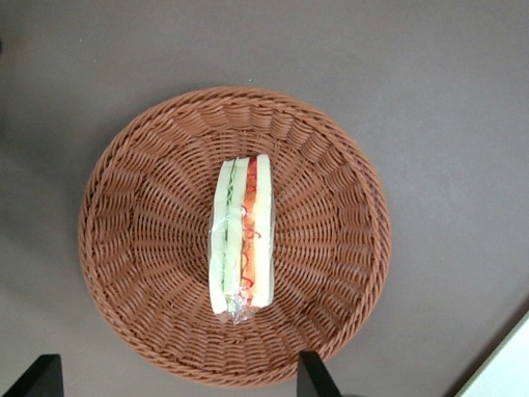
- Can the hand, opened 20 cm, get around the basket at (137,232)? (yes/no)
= no
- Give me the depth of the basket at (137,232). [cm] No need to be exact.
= 43
